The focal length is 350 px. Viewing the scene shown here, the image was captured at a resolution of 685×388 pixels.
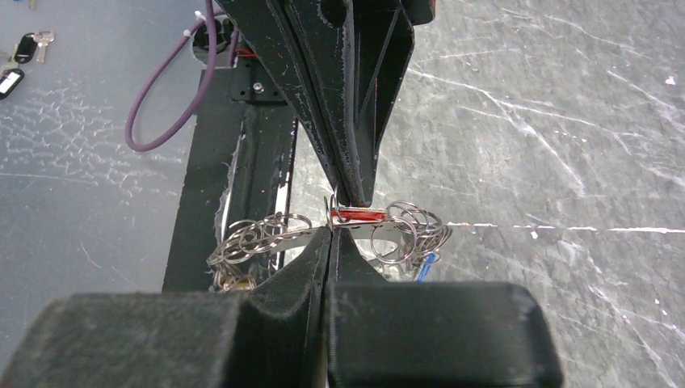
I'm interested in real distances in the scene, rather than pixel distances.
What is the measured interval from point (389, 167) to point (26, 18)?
55.0 cm

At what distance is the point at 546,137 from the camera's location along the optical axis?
0.390m

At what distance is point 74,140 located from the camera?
418 mm

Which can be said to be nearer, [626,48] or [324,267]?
[324,267]

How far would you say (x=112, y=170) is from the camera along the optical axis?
1.318 feet

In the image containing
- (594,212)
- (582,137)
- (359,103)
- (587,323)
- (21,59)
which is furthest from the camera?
(21,59)

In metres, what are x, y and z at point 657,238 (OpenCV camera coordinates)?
(0.310, 0.047, 0.347)

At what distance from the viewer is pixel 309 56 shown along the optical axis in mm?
112

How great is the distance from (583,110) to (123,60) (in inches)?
22.52

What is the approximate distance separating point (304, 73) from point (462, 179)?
0.297m

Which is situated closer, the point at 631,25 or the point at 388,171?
the point at 388,171

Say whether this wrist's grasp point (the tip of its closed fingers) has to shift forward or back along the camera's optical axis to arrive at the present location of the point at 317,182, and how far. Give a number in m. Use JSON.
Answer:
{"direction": "forward", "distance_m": 0.238}

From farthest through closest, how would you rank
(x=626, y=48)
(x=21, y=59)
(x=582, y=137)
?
(x=21, y=59), (x=626, y=48), (x=582, y=137)

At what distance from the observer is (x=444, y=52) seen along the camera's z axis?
1.426ft

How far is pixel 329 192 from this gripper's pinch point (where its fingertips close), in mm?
233

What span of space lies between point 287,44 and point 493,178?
320mm

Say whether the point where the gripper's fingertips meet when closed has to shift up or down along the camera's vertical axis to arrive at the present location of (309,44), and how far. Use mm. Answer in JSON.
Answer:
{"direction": "up", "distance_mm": 64}

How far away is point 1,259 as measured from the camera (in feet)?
1.235

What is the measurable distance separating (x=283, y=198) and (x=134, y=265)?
169mm

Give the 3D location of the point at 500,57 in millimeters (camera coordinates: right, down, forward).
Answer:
(186, -165, 428)

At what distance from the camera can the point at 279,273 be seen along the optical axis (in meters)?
0.095

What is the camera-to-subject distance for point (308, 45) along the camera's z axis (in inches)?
4.30

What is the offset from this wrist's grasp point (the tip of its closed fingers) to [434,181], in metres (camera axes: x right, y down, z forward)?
(0.099, -0.031, 0.230)

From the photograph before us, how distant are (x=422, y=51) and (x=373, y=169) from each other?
13.40 inches

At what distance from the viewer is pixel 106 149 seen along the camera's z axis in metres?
0.411

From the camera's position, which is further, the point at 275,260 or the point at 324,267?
the point at 275,260

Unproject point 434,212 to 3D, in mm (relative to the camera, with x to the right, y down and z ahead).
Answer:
(89, 21, 366)
